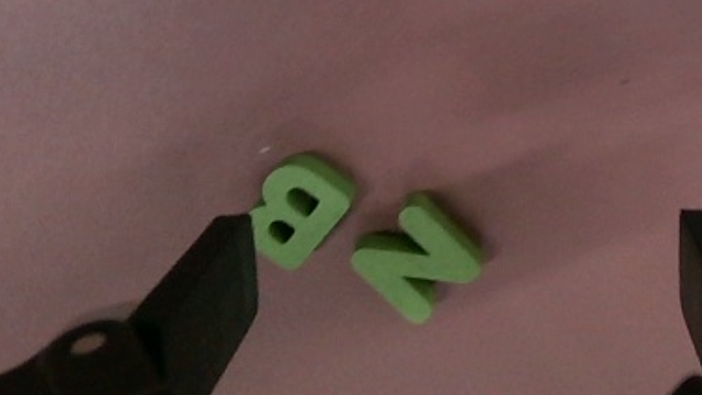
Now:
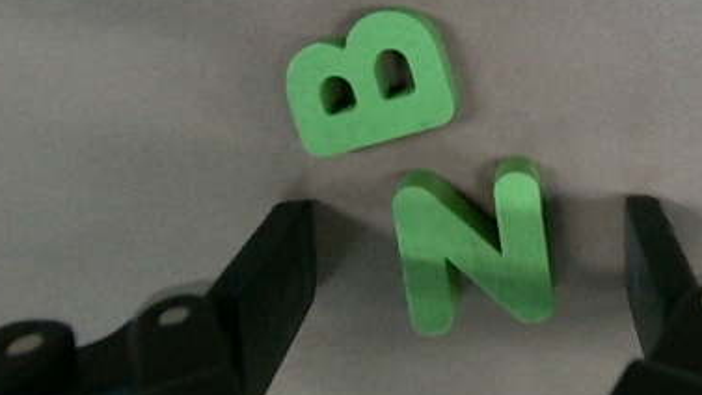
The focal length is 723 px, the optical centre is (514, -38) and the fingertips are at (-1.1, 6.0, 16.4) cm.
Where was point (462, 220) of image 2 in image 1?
[396, 251]
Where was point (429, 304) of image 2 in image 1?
[410, 305]
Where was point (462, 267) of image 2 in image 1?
[414, 275]
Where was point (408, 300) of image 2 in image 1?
[398, 310]
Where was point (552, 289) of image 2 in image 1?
[474, 252]
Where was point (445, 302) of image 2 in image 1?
[418, 299]
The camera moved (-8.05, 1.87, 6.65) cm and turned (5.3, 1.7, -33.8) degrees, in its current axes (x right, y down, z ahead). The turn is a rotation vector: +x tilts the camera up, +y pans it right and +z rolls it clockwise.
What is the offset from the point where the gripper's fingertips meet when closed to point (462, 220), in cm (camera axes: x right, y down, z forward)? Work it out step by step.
Match in image 1: (396, 251)
Lens distortion: small
With the camera's turn undone = (396, 251) rotated by (-5.3, -1.7, 33.8) degrees = (203, 202)
Shift in x = 203 - 462 = -259 px
Pixels from centre = 203 - 514 = -311 px
Depth = (focal length * move right - pixels from centre * move ahead) / shift = (723 * (-8.05) - (-311) * 6.65) / (-259) = (-5820.15 - (-2068.15)) / (-259) = -3752 / (-259) = 14.5 cm
Right of the camera = (x - centre x) * depth / focal length = (462 - 514) * 14.5 / 723 = -1.0 cm
Down from the camera = (y - centre y) * depth / focal length = (220 - (-38)) * 14.5 / 723 = 5.2 cm
From the fingertips = (right, down, depth) - fingertips = (-1.0, 5.2, 14.5) - (-1.1, 6.0, 16.4) = (0.1, -0.8, -1.9) cm
Is that point where the fingertips would close? yes
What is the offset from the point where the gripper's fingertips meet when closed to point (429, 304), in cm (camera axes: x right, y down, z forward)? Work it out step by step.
Match in image 1: (410, 305)
Lens distortion: small
With the camera's turn undone = (410, 305) rotated by (-5.3, -1.7, 33.8) degrees = (182, 259)
Shift in x = 182 - 429 = -247 px
Pixels from centre = 182 - 514 = -332 px
Depth = (focal length * move right - pixels from centre * move ahead) / shift = (723 * (-8.05) - (-332) * 6.65) / (-247) = (-5820.15 - (-2207.8)) / (-247) = -3612.35 / (-247) = 14.6 cm
Right of the camera = (x - centre x) * depth / focal length = (429 - 514) * 14.6 / 723 = -1.7 cm
Down from the camera = (y - centre y) * depth / focal length = (304 - (-38)) * 14.6 / 723 = 6.9 cm
From the fingertips = (right, down, depth) - fingertips = (-1.7, 6.9, 14.6) - (-1.1, 6.0, 16.4) = (-0.6, 0.9, -1.8) cm
Is that point where the fingertips would close? yes
